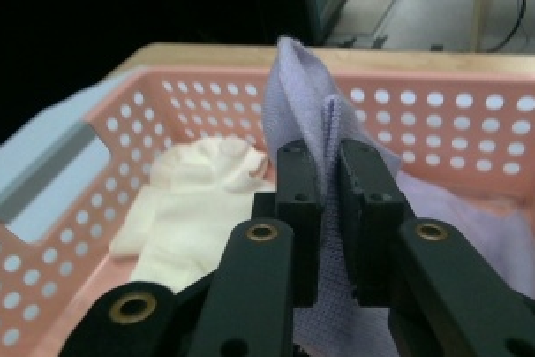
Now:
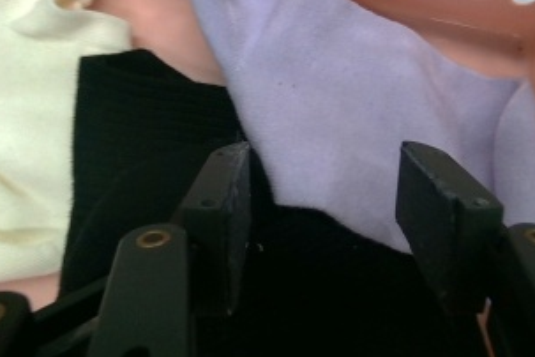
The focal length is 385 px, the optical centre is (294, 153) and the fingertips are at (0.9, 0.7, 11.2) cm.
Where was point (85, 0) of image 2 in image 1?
[261, 175]
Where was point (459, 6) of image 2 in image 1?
[475, 177]
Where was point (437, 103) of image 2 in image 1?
[465, 229]
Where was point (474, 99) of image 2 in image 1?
[492, 229]
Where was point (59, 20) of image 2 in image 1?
[248, 184]
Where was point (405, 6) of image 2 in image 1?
[442, 179]
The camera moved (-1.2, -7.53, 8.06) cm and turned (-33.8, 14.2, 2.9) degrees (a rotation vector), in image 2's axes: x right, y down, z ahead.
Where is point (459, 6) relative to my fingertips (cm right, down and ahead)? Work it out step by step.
In image 1: (475, 177)
Lens distortion: small
With the camera's turn undone = (475, 177) rotated by (33.8, -14.2, -2.9) degrees = (380, -72)
Shift in x = 380 - 459 = -79 px
Pixels from centre = 380 - 294 = 86 px
Depth = (focal length × move right - pixels from centre × move ahead) / shift = (385 × (-1.2) - 86 × 8.06) / (-79) = (-462 - 693.16) / (-79) = -1155.16 / (-79) = 14.6 cm
Right of the camera = (x - centre x) × depth / focal length = (459 - 294) × 14.6 / 385 = 6.3 cm
Down from the camera = (y - centre y) × depth / focal length = (6 - 153) × 14.6 / 385 = -5.6 cm
From the fingertips = (right, down, depth) - fingertips = (6.3, -5.6, 14.6) - (0.9, 0.7, 11.2) = (5.4, -6.3, 3.4) cm
Between the fingers? no
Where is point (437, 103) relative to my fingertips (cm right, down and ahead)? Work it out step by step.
In image 1: (465, 229)
Lens distortion: small
With the camera's turn undone = (465, 229) rotated by (33.8, -14.2, -2.9) degrees = (363, -12)
Shift in y = -12 - 103 = -115 px
Pixels from centre = -12 - 153 = -165 px
Depth = (focal length × move down - pixels from centre × move ahead) / shift = (385 × (-7.53) - (-165) × 8.06) / (-115) = (-2899.05 - (-1329.9)) / (-115) = -1569.15 / (-115) = 13.6 cm
Right of the camera = (x - centre x) × depth / focal length = (437 - 294) × 13.6 / 385 = 5.1 cm
Down from the camera = (y - centre y) × depth / focal length = (103 - 153) × 13.6 / 385 = -1.8 cm
From the fingertips = (right, down, depth) - fingertips = (5.1, -1.8, 13.6) - (0.9, 0.7, 11.2) = (4.2, -2.5, 2.4) cm
Between the fingers? no
